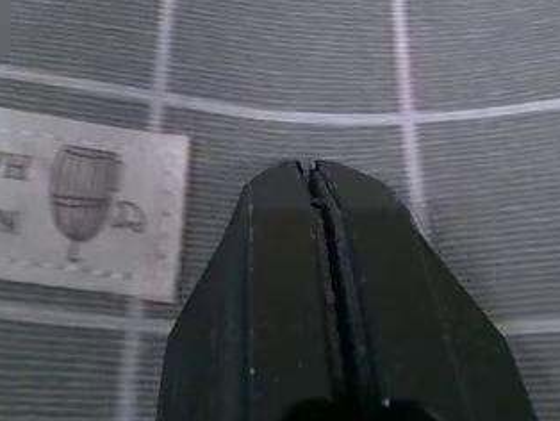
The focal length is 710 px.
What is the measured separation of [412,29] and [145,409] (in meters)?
0.07

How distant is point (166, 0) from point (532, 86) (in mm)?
58

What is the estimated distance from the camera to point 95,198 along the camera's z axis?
93mm

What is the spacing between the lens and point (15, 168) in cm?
9.1

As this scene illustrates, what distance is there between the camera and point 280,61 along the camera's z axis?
10.9 cm

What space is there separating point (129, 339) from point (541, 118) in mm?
66

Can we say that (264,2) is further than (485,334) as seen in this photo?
Yes

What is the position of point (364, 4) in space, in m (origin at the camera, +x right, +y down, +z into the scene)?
(0.014, -0.034, 0.115)

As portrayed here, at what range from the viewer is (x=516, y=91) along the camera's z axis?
0.350 ft

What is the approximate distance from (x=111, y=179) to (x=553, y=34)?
0.07m

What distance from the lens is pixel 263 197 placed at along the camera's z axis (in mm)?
86

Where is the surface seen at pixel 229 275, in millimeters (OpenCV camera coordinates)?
(-5, 7, 74)

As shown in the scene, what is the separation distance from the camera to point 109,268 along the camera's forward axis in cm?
9.0

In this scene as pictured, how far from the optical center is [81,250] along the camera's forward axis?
8.9 cm

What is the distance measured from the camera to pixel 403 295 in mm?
69

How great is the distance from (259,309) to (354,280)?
0.034ft

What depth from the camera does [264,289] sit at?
0.07m

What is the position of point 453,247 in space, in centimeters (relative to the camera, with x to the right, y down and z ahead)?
(2.3, 0.5, 9.5)

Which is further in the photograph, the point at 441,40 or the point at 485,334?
the point at 441,40

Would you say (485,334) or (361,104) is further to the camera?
(361,104)

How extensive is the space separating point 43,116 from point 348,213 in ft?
0.15
